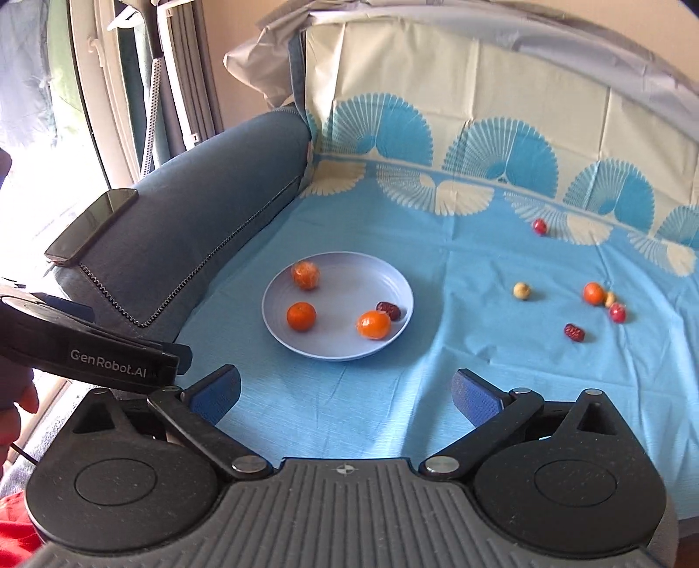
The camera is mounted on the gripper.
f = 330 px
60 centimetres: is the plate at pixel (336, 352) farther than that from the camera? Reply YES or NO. NO
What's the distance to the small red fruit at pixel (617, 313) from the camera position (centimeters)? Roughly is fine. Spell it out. thirty-eight centimetres
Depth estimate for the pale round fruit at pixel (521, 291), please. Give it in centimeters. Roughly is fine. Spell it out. forty-three centimetres
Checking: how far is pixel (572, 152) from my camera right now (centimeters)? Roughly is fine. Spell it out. fifty-six centimetres
